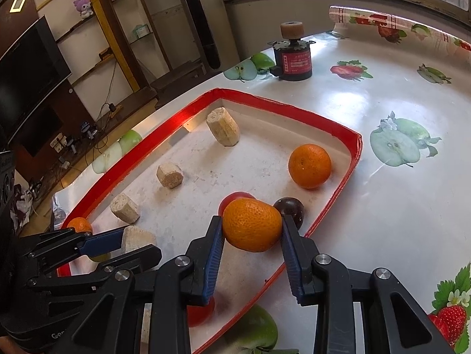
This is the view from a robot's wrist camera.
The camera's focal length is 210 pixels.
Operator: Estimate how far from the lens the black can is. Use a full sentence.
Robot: In camera coordinates, the black can has a depth of 10.7 inches.
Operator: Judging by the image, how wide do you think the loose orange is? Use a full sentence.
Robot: The real width of the loose orange is roughly 1.4 inches.
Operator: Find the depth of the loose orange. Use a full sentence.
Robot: Looking through the camera, the loose orange is about 5.9 inches away.
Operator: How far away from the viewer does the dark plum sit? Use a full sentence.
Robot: The dark plum lies at roughly 5.3 inches from the camera.
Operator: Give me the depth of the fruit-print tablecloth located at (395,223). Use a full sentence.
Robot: Along the camera's viewing axis, the fruit-print tablecloth is 5.1 inches out.
